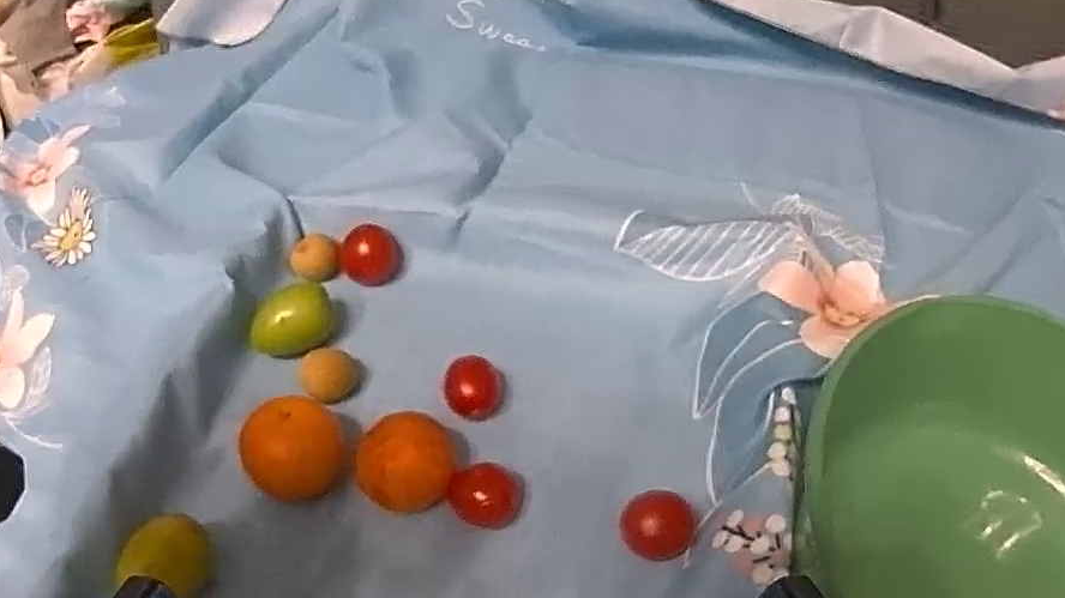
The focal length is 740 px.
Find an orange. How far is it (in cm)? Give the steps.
Pixel: (289, 447)
Edge pixels: (272, 398), (314, 500)
Apparent span = sqrt((314 - 272)^2 + (500 - 398)^2) = 110 px
Physical span ≈ 4.7 cm
Distance = focal length * physical span / apparent span = 740 * 4.7 / 110 = 31.6 cm
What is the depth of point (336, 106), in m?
0.53
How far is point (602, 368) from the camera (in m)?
0.35
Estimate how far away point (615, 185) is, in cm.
43.2
